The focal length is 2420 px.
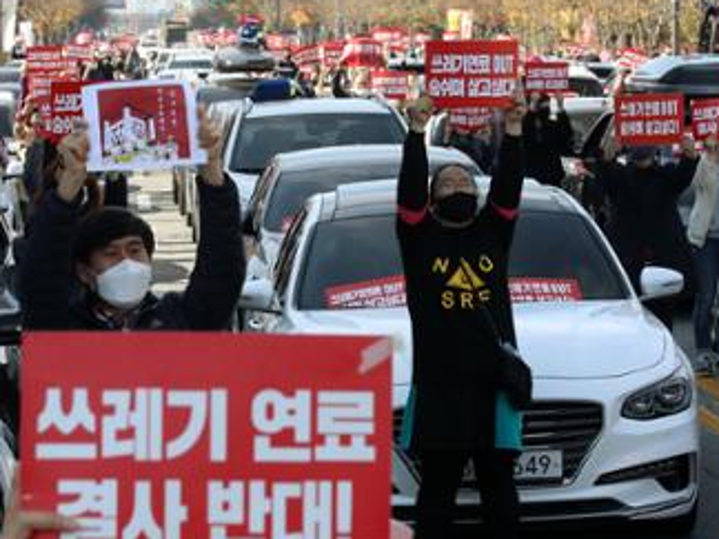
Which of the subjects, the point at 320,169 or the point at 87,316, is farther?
the point at 320,169

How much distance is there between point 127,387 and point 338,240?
8.18m

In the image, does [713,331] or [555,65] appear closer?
[713,331]

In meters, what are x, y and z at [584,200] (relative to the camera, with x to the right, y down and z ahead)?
(2.02, -0.62, 21.73)

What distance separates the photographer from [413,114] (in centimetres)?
957

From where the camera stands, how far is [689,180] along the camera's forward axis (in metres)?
14.9

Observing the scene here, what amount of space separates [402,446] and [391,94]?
26.4m

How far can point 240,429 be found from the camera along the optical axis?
295 centimetres

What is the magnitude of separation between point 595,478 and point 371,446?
6.63 m

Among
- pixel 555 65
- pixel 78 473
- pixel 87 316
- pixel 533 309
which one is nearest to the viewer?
pixel 78 473

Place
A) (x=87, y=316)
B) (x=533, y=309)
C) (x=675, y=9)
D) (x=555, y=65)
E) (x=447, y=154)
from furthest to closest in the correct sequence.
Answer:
(x=675, y=9) > (x=555, y=65) > (x=447, y=154) > (x=533, y=309) > (x=87, y=316)

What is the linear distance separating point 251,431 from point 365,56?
1705 inches

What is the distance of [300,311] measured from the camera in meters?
10.7

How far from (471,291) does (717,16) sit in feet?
128

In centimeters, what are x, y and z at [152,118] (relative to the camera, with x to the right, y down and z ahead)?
(-81, -59, 942)

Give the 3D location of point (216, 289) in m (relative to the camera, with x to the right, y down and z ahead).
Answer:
(-0.41, 0.06, 6.87)

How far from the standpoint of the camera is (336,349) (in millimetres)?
2967

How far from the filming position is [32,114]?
20.1 metres

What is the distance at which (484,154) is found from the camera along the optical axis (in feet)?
72.8

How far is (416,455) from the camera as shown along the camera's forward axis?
9221 mm

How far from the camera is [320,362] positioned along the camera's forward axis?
9.75 ft

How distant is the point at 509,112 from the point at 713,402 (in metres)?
5.08

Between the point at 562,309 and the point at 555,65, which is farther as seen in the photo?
the point at 555,65
